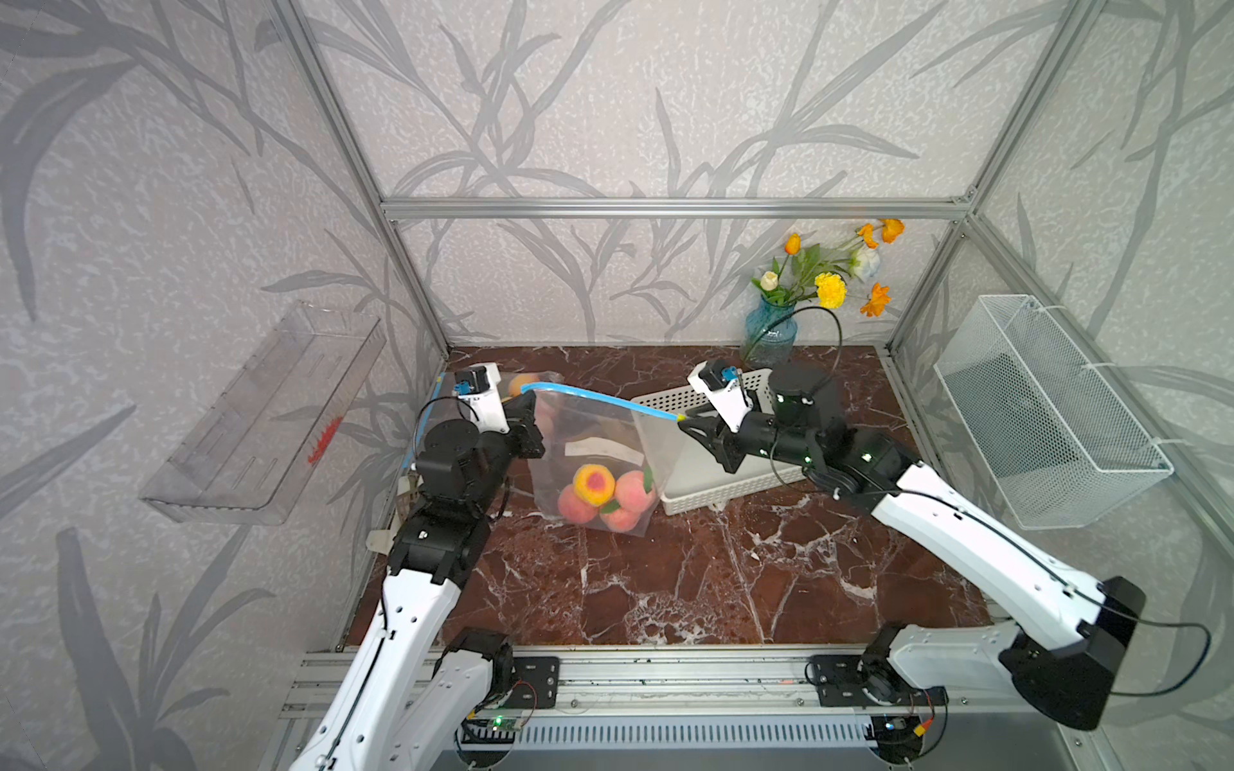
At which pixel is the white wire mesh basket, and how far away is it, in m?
(1078, 464), 0.608 m
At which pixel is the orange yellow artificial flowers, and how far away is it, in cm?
(821, 276), 94.6 cm
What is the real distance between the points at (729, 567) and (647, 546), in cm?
15.6
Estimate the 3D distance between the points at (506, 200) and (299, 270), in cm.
38.9
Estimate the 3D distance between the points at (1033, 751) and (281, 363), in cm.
127.6
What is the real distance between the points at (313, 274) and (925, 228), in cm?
120.2
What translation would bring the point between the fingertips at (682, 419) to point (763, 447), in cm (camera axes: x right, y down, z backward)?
9.1, 2.7, 10.4
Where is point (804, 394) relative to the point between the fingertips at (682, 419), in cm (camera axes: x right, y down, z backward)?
11.5, -3.9, 18.4
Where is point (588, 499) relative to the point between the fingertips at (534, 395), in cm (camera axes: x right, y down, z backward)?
6.6, 18.4, -11.7
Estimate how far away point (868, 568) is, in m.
0.876
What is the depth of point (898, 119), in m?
0.862
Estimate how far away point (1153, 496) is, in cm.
64.5
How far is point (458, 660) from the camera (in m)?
0.627
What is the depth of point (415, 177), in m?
0.931
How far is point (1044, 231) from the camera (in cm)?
81.9
